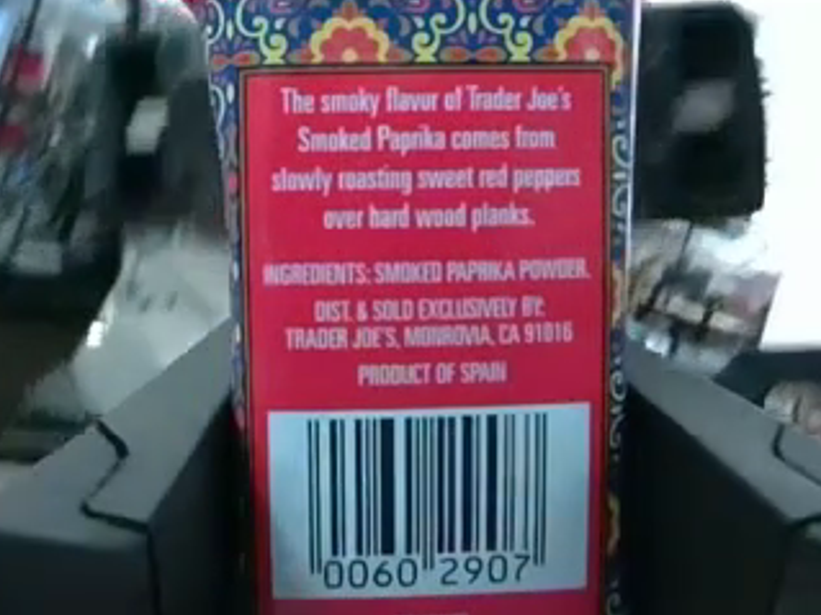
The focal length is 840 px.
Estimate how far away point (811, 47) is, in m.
3.529
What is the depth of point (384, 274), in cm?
7.4
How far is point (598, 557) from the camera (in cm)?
7.7
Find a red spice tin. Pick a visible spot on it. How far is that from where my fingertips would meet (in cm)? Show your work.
Where the fingertips would meet: at (416, 351), depth ≈ 11.0 cm
Red spice tin: at (428, 250), depth ≈ 7.4 cm
Forward = object depth - fingertip depth = 7.4 - 11.0 = -3.6 cm
Right of the fingertips ≈ -0.2 cm
Down from the fingertips ≈ -1.5 cm
Distance = √(forward² + right² + down²) = √((-3.6)² + (-0.2)² + (-1.5)²) = 3.9 cm
